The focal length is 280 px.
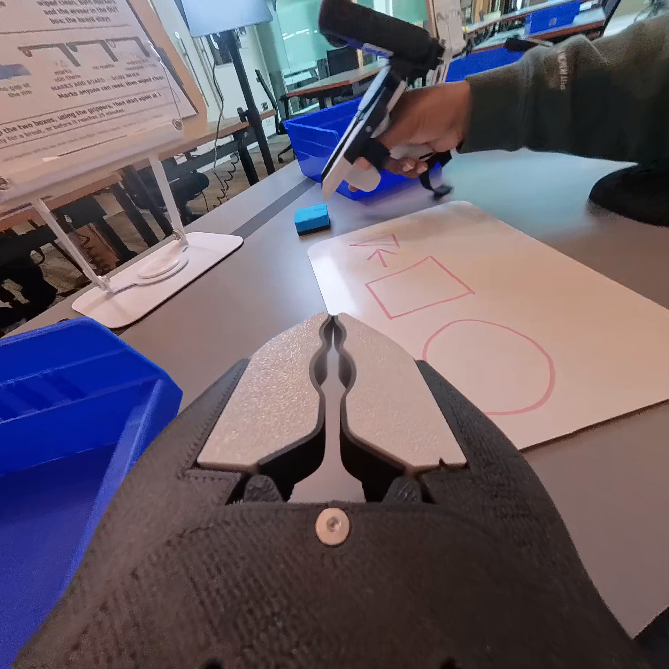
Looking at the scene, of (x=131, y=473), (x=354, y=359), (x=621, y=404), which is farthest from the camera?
(x=621, y=404)

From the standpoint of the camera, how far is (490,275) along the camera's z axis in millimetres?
269

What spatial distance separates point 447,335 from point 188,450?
20.7 centimetres

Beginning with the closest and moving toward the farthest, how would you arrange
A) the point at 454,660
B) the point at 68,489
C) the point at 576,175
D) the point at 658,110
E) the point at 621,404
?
the point at 454,660 → the point at 621,404 → the point at 68,489 → the point at 658,110 → the point at 576,175

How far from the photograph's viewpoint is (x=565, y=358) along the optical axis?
19.2 centimetres

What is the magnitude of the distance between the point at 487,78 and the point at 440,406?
36.5 cm

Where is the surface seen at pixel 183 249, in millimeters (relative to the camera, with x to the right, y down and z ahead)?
(-247, -139, 460)

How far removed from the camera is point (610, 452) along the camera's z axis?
0.150 metres

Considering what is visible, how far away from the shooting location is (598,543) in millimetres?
126

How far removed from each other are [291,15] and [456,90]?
6806 millimetres

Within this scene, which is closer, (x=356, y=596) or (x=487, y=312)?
(x=356, y=596)

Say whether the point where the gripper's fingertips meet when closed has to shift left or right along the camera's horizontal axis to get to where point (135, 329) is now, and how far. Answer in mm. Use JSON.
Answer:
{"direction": "left", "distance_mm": 235}

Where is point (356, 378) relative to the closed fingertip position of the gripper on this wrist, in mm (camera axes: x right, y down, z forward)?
(7, 23, -56)

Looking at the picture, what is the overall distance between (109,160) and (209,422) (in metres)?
0.374

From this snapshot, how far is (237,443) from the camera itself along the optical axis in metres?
0.068

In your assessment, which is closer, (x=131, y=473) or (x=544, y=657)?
(x=544, y=657)

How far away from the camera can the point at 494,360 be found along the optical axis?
20.2 cm

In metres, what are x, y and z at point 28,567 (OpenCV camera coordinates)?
(-0.183, 0.139, 0.168)

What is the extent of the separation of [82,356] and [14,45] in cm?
32.2

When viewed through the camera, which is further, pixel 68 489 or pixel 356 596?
pixel 68 489

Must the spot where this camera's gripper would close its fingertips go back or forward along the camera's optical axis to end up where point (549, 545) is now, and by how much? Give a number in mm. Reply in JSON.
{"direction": "back", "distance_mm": 93}

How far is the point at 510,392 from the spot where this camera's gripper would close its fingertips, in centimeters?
13.1

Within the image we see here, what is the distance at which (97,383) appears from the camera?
0.606 ft

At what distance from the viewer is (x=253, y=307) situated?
0.314 m

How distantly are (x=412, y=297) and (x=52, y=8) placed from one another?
451 mm

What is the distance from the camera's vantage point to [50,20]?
27.4 cm

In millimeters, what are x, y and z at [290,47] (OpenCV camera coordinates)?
(-784, -5064, 4953)
